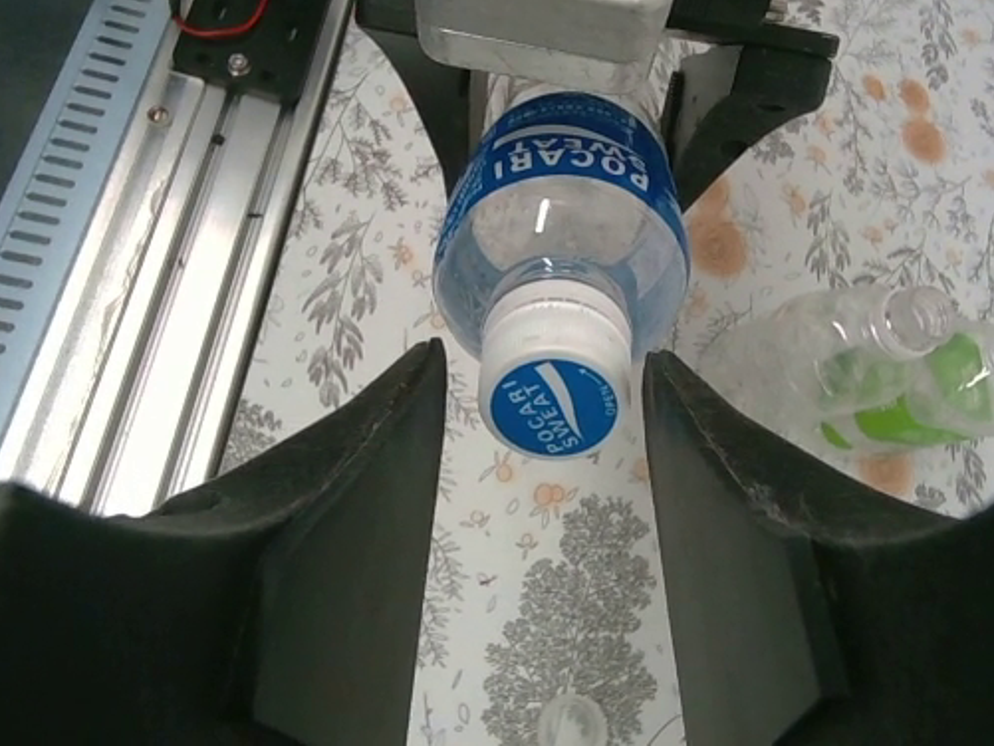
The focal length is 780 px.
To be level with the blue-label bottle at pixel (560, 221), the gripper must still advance 3 cm.
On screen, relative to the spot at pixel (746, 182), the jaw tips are lower.
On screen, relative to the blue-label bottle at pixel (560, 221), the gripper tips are lower.
